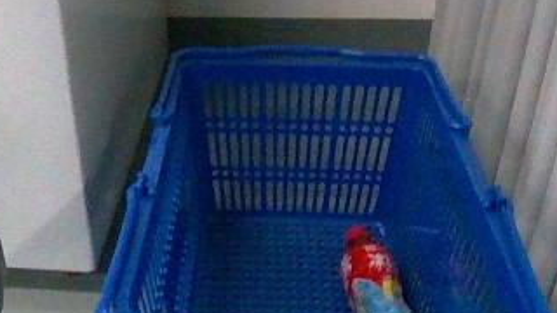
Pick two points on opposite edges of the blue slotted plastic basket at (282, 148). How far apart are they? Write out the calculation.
Real span ≈ 32.6 cm
Edges: (116, 251), (533, 279)
Span in the image = √((533 - 116)² + (279 - 251)²) = 418 px
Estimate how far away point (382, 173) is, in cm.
90.7
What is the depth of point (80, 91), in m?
0.688
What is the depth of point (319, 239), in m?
0.909
